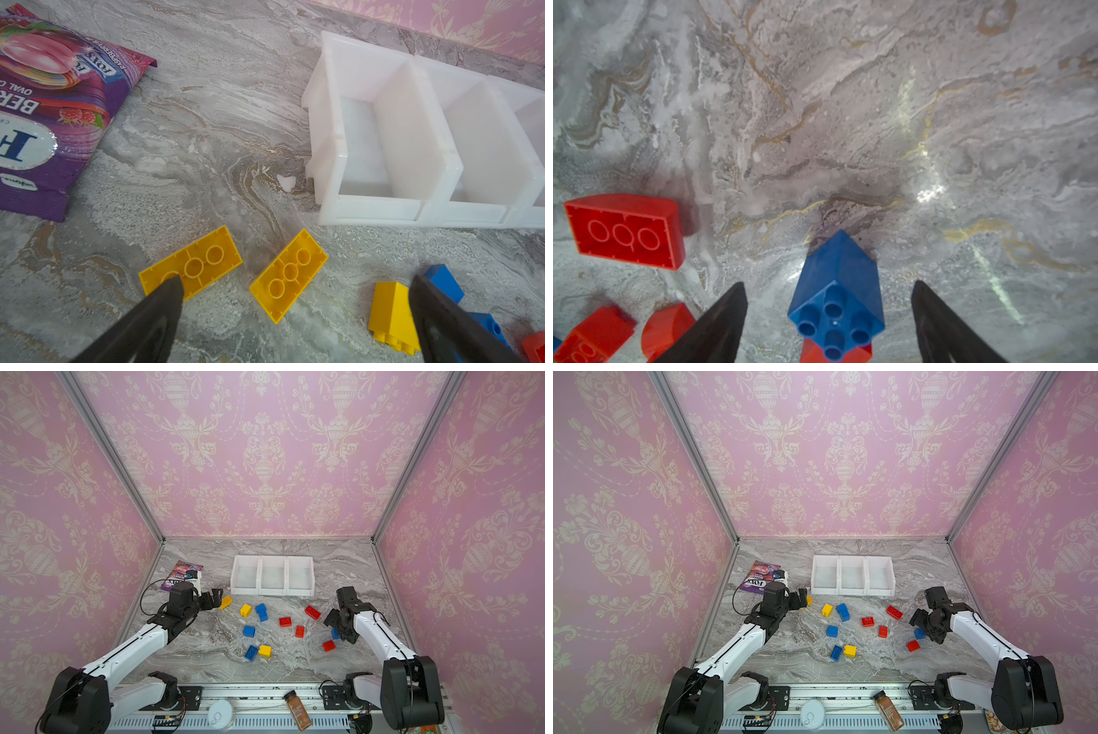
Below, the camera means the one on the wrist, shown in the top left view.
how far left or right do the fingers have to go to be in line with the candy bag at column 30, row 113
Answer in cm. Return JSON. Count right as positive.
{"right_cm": -20.1}
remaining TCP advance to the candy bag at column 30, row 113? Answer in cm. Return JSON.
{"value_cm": 11.4}
